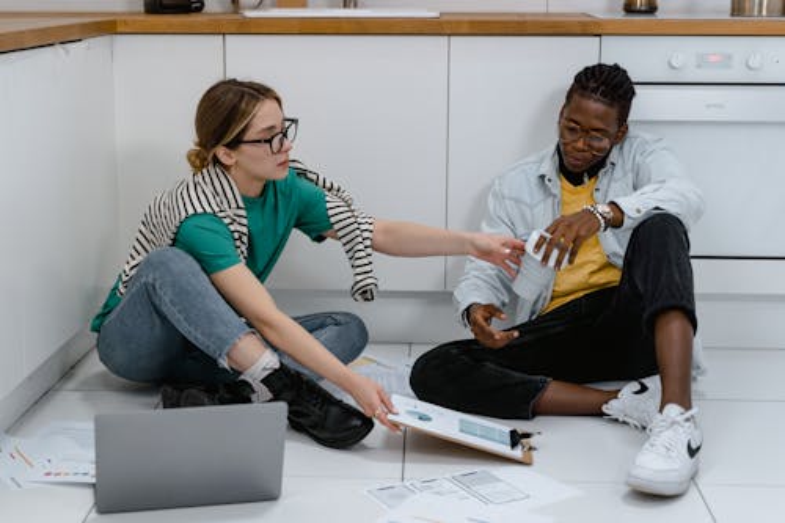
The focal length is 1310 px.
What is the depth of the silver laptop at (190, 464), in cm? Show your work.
Opposite edges: (95, 463), (284, 451)
Actual size ≈ 33.8 cm
Size in the image = √((284 - 95)² + (463 - 451)²) = 189 px
Depth = focal length × actual size / size in the image = 1310 × 33.8 / 189 = 234.3 cm
